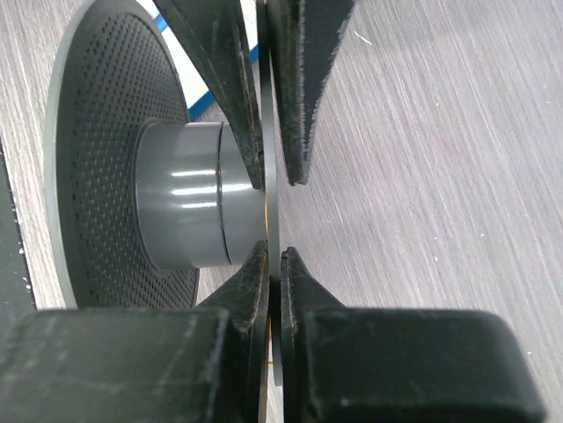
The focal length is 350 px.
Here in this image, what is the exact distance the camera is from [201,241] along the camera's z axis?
17.2 centimetres

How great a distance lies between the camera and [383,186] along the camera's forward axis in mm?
362

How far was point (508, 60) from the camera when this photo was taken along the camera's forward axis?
1.373ft

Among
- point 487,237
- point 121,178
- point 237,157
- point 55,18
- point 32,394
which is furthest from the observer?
point 487,237

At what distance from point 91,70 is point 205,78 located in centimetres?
5.7

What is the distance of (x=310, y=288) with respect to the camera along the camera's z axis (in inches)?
3.77

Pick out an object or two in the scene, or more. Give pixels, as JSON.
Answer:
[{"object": "wire", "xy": [266, 204]}]

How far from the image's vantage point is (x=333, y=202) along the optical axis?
34.9 cm

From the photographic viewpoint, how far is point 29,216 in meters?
0.30

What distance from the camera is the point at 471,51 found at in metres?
0.41

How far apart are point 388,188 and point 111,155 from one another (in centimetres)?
28.9

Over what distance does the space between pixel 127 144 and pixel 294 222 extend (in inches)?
8.21

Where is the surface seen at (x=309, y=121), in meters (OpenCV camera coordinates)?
(0.008, -0.029, 0.111)

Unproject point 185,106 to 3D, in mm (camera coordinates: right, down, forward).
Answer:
(-64, -68, 224)

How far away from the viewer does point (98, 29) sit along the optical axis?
0.13 meters

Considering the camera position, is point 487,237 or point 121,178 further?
point 487,237

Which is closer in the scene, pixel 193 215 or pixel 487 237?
pixel 193 215

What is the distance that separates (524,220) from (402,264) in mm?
162
